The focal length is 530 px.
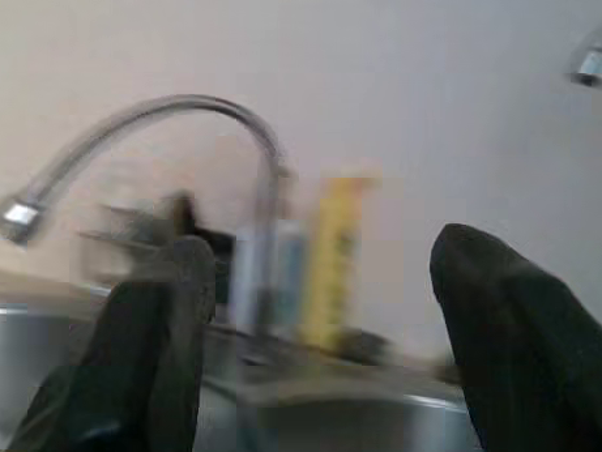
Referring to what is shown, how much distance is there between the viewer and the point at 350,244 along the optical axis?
55.6 cm

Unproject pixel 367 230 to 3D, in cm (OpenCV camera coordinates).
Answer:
(7.3, 0.5, 58.2)

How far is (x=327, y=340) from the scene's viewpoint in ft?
1.83

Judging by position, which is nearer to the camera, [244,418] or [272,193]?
[244,418]

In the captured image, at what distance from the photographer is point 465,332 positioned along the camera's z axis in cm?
8.8

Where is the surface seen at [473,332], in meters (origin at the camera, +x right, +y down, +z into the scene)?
(0.027, 0.017, 0.084)

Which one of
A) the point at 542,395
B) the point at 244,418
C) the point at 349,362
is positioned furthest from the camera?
the point at 349,362

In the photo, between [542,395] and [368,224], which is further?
[368,224]

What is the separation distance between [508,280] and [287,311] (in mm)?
492

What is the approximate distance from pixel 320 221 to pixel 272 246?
61mm

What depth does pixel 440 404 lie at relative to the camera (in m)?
0.46

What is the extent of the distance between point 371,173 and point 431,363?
21.3 centimetres

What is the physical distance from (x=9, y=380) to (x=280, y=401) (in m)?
0.32

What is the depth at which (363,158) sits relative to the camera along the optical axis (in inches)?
22.94

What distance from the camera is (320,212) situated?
58.5cm

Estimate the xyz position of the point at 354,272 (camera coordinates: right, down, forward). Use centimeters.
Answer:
(5.7, 5.0, 57.5)

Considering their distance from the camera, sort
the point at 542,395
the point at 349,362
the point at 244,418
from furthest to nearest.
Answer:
the point at 349,362, the point at 244,418, the point at 542,395

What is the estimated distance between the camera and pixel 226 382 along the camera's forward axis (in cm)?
45.8

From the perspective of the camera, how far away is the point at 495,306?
74mm

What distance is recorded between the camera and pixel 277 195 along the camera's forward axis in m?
0.60

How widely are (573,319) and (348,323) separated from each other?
519 millimetres
